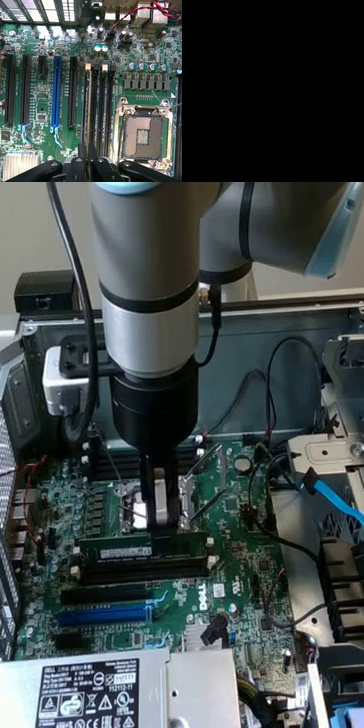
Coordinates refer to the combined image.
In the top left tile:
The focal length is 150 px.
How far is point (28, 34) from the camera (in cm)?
20.0
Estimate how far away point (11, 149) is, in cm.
20.0
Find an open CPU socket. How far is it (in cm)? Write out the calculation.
Pixel: (143, 136)
Edge pixels: (114, 133), (171, 136)
Apparent size = √((171 - 114)² + (136 - 133)²) = 57 px
True size ≈ 7.6 cm
Distance from the camera = focal length × true size / apparent size = 150 × 7.6 / 57 = 20.0 cm
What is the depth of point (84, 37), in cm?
19.9
